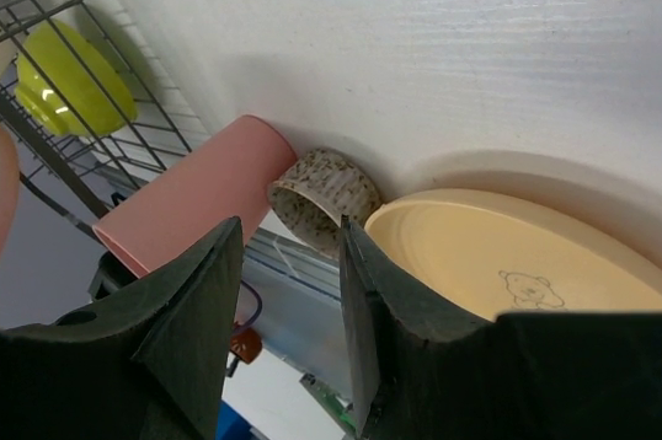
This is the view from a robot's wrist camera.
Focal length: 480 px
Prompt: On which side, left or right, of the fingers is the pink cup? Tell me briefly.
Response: For the pink cup, it's left.

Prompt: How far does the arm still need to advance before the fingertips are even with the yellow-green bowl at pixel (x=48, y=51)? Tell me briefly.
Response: 8.9 inches.

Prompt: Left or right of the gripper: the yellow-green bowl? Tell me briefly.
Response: Hmm, left.

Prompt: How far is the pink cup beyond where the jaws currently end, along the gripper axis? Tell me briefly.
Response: Close to 4.4 inches.

